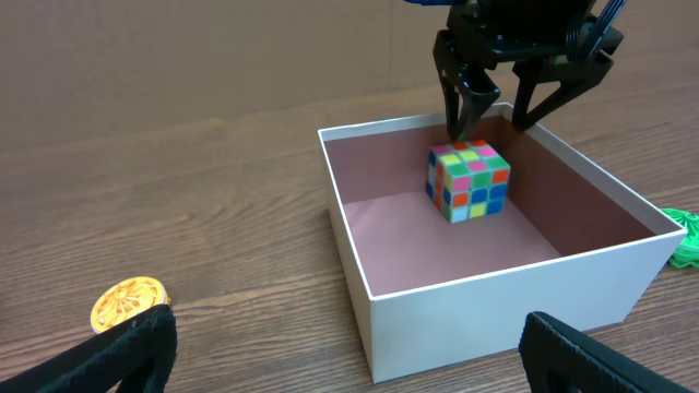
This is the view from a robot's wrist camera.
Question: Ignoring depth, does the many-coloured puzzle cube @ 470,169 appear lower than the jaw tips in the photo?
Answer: No.

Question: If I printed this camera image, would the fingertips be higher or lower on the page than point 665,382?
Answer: In the camera image, the fingertips appear higher than point 665,382.

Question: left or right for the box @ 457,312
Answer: Should be right.

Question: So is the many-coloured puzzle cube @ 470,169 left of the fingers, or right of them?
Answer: Right, I think.

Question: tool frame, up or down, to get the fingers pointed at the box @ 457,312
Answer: The gripper should go down.

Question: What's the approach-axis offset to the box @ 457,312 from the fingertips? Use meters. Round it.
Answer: Approximately 0.08 meters.

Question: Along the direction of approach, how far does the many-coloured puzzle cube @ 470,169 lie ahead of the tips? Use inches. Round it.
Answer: About 9 inches.

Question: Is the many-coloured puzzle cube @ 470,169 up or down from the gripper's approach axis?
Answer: Move the gripper down.

